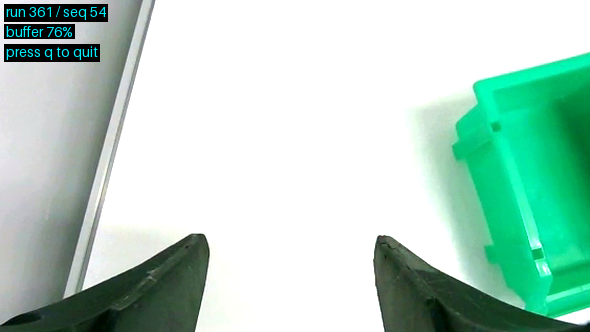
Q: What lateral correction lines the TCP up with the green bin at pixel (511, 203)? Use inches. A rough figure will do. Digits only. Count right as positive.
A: 6
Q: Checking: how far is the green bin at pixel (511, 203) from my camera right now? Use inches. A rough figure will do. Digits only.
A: 11
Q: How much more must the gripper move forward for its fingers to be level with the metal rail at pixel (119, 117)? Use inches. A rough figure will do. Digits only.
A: 9
